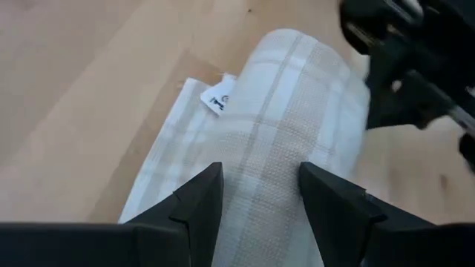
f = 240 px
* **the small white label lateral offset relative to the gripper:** Left by 29 millimetres.
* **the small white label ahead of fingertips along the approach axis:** 85 millimetres.
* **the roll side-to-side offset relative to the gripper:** Right by 21 millimetres.
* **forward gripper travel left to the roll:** 29 millimetres.
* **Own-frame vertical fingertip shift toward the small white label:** Up.
